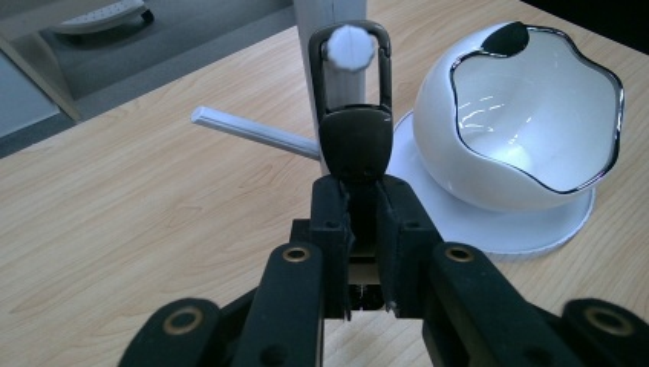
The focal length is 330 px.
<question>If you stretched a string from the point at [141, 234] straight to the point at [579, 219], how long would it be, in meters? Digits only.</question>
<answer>0.349</answer>
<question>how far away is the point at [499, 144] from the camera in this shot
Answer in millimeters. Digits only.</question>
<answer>284</answer>
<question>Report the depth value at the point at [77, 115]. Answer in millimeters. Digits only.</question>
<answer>1251</answer>
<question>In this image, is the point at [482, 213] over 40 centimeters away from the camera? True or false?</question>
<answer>False.</answer>
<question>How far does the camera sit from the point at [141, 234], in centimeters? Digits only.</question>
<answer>28.2</answer>
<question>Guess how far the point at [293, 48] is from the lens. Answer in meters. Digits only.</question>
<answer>0.415</answer>
